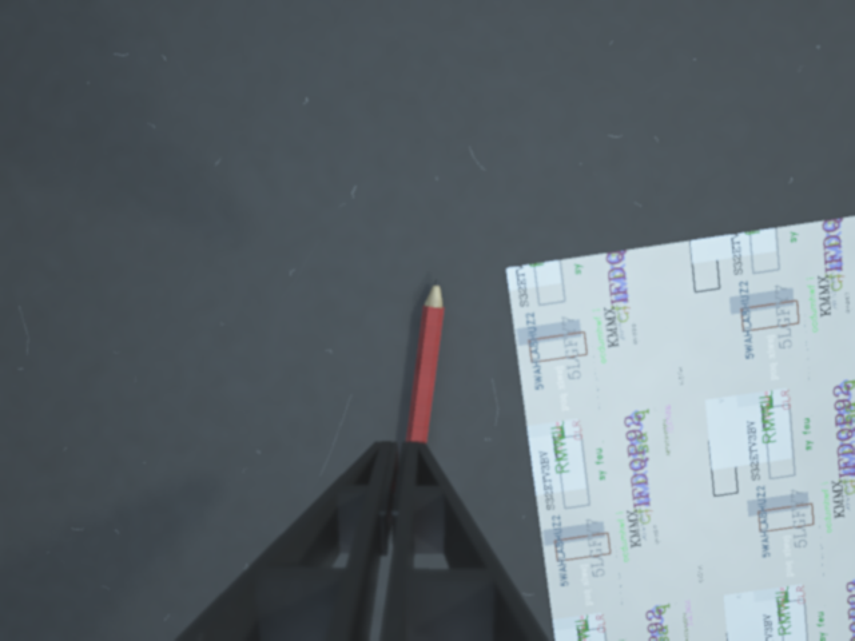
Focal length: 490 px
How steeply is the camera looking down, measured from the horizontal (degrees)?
Approximately 84°
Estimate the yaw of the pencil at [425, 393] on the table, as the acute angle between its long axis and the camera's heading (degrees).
Approximately 10°
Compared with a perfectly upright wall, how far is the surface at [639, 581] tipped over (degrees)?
Approximately 90°
